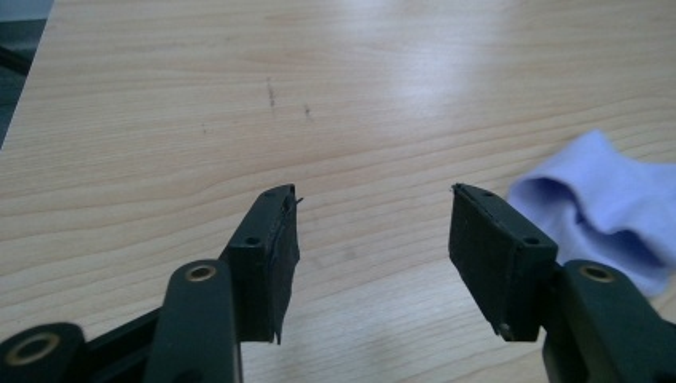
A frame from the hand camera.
Operator: From the camera's point of view, which is nearer: the spot at (48, 120) or the sock seen at (606, 208)?
Robot: sock seen at (606, 208)
Operator: If I'm looking through this camera, how far away is the spot at (380, 88)? In m, please. Digits only.
Robot: 0.243
Operator: What depth does the camera see the spot at (147, 286) at? In m, please. Digits only.
Robot: 0.151
Operator: Guess how far the spot at (262, 284) is from the lens. In m, please. Digits only.
Robot: 0.072
Operator: Is the spot at (190, 323) nearer the camera than the spot at (407, 256), or is it the reverse?
Robot: spot at (190, 323)
Operator: How far does the spot at (262, 284) sit from the sock seen at (606, 208)? In m, please. Digits only.
Robot: 0.181
Operator: Please tell me the depth of the spot at (77, 289) as seen from the camera. In m, please. Digits only.
Robot: 0.148
Operator: What's the as-the-crow-flies distance from the spot at (77, 289) to the spot at (48, 120)? In m, please. Digits only.
Robot: 0.117
